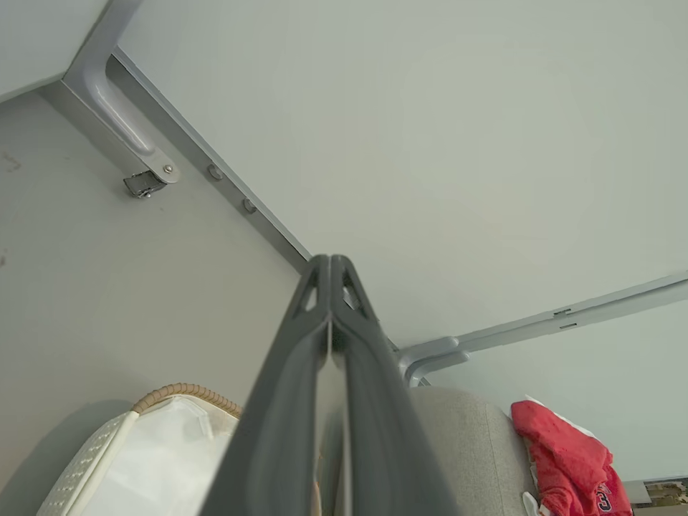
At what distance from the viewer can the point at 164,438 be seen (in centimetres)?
39.7

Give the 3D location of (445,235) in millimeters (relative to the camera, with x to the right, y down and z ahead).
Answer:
(202, -47, 712)

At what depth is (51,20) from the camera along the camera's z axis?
1.052 feet

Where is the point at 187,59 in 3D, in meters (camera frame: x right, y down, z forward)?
(-0.256, -0.328, 0.538)

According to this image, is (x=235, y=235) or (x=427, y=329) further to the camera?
(x=427, y=329)

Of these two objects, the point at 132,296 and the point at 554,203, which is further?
the point at 554,203

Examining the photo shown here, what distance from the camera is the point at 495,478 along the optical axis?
535 mm

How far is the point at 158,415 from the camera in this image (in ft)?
1.195

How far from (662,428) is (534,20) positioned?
49.36 inches

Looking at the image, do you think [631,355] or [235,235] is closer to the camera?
[235,235]

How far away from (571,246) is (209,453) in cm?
71.7

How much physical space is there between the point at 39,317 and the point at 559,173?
79.3cm

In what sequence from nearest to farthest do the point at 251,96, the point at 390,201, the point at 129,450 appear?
the point at 129,450 → the point at 251,96 → the point at 390,201

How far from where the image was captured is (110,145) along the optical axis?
1.810 ft

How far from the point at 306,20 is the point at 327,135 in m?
0.175

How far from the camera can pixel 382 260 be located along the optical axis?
2.545 ft

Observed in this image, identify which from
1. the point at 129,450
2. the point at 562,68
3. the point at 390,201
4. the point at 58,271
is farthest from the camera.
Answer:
the point at 390,201

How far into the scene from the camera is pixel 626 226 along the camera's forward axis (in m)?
0.652

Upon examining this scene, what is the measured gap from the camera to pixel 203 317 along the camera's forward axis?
59.1 cm

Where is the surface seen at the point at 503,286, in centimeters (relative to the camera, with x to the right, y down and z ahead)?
(34.6, 6.0, 78.3)

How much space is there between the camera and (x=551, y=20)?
456 millimetres

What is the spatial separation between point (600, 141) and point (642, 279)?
1.142 ft

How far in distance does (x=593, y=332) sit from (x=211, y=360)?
0.846 m
